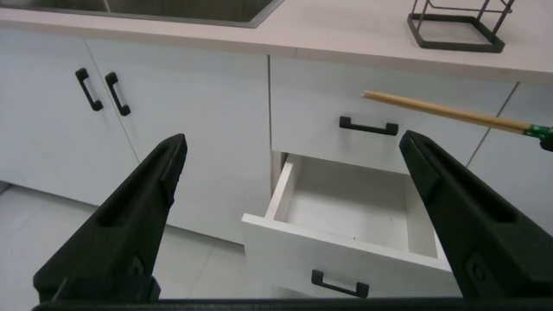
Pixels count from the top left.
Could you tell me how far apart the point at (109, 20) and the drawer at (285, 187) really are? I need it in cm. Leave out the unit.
48.3
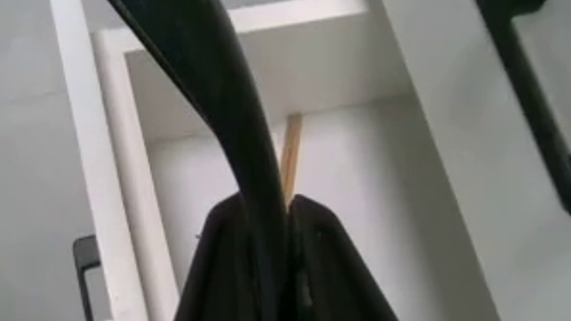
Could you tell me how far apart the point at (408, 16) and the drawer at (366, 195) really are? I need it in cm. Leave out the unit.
18.7
